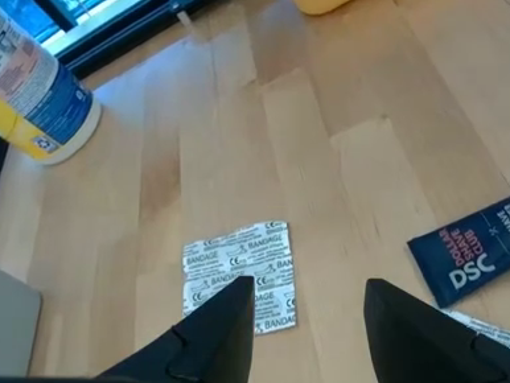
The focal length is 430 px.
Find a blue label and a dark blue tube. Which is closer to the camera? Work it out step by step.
Blue label: pixel (58, 115), depth ≈ 47.2 cm
Dark blue tube: pixel (469, 251), depth ≈ 23.6 cm
Depths: 23.6 < 47.2
Answer: dark blue tube
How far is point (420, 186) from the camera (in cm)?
28.2
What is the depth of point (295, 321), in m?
0.273
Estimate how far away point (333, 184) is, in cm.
31.4
